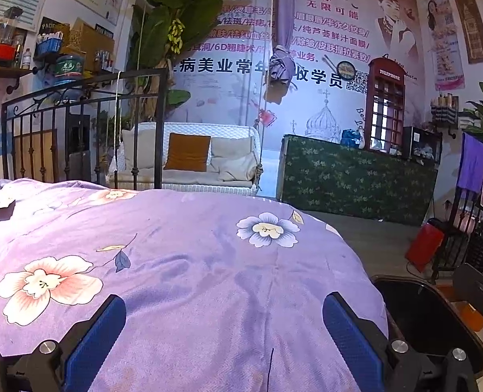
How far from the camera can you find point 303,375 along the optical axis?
0.167m

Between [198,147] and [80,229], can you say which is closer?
[80,229]

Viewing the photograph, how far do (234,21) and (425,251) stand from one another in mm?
3049

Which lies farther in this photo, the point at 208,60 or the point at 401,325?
the point at 208,60

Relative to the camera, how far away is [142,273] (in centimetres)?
30.6

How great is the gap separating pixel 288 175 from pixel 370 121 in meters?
1.323

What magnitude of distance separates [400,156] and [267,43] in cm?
202.4

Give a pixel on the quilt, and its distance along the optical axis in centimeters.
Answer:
(164, 262), 34.0 centimeters

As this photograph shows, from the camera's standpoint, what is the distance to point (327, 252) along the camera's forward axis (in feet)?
1.427

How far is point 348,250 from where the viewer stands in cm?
44.3

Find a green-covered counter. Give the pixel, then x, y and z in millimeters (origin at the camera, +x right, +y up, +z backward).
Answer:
[356, 178], at (1207, 211, -2378)

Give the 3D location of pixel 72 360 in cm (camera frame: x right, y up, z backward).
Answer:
(-5.4, -5.1, -5.1)

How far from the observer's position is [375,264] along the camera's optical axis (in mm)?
1465

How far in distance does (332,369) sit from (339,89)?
302.9 centimetres

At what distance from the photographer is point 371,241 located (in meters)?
1.853

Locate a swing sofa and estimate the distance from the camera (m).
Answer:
(187, 176), 1.761 m

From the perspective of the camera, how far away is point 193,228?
1.662 ft

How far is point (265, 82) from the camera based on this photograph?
2.631 metres

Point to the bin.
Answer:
(420, 309)

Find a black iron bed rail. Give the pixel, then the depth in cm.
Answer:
(81, 134), 161.3 cm

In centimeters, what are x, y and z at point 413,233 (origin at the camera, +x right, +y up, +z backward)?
(188.8, -33.3, -217.5)

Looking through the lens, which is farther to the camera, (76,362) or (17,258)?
(17,258)
